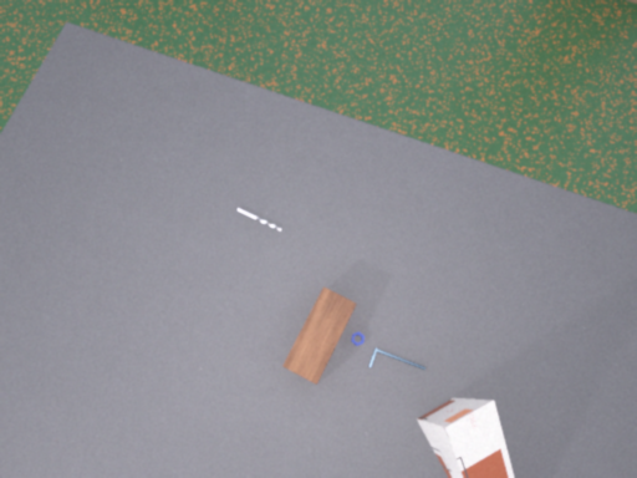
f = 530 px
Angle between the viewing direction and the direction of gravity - 16°
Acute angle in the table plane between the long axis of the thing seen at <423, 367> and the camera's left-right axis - 21°
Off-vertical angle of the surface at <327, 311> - 90°
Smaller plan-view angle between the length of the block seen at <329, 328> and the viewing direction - 27°
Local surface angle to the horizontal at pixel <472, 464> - 44°
